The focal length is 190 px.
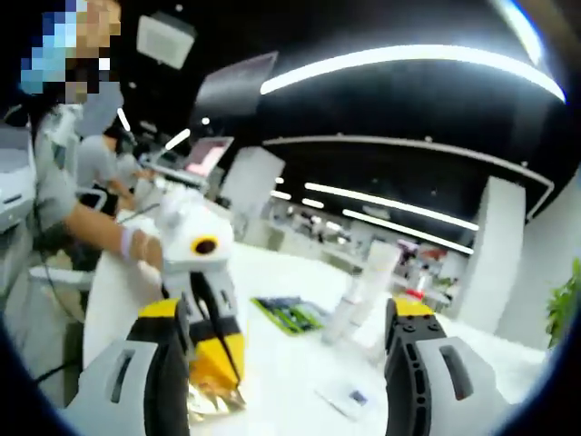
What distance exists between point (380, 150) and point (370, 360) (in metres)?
3.477

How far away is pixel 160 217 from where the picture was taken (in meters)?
0.162

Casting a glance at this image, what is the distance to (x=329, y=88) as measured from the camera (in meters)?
2.268

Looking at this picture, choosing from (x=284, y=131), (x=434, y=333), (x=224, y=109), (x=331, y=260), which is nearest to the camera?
(x=434, y=333)

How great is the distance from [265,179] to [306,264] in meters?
4.092

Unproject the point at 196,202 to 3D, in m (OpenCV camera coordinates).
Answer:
(-0.095, -0.017, 0.187)

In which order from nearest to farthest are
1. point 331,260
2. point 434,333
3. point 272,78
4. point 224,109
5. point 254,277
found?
point 434,333 < point 254,277 < point 224,109 < point 272,78 < point 331,260

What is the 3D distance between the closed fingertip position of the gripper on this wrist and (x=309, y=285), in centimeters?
47.7

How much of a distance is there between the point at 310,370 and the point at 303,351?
4.2 cm

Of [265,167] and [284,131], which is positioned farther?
[265,167]

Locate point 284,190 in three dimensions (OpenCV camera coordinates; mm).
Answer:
(-79, -817, 5654)

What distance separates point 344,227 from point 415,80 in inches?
169.11

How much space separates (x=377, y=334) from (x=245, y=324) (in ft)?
0.971

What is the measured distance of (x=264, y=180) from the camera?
4.763 m

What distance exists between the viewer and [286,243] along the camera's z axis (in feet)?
10.714

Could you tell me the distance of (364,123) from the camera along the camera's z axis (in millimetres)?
2645

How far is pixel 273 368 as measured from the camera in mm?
169

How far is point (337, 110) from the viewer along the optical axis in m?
2.649

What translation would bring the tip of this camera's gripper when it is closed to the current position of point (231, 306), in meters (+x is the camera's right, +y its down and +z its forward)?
(-0.069, 0.036, 0.052)

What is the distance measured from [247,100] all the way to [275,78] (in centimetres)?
183.5

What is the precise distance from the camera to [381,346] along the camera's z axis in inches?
8.53

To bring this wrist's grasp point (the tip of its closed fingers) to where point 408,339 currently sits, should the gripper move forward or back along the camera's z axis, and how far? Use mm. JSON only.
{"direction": "back", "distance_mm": 75}

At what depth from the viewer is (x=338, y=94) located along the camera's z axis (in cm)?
231.7

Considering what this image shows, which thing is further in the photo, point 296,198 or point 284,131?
point 296,198

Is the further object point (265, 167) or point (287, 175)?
point (287, 175)

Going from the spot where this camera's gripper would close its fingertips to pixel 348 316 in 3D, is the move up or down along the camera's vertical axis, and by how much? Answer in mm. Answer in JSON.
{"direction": "down", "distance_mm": 92}

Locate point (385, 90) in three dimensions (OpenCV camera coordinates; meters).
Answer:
(1.236, -1.609, 1.809)
